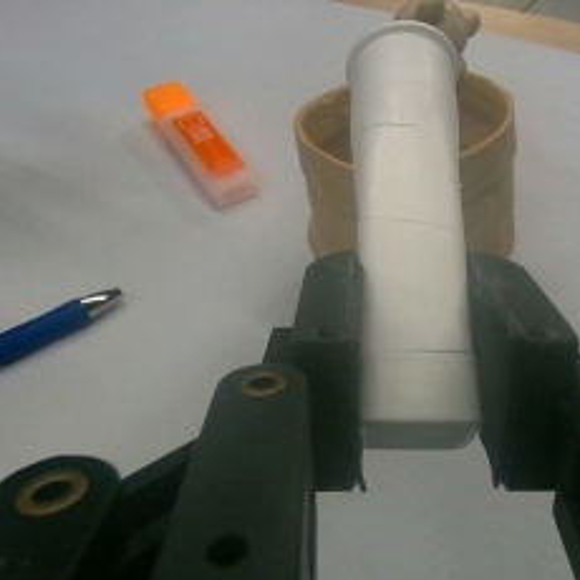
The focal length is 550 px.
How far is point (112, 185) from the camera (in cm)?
30.0
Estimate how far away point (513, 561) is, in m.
0.16
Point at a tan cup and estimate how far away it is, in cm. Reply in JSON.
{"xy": [485, 104], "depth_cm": 20.2}
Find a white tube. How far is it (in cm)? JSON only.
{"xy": [404, 64], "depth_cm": 10.6}
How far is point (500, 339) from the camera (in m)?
0.07
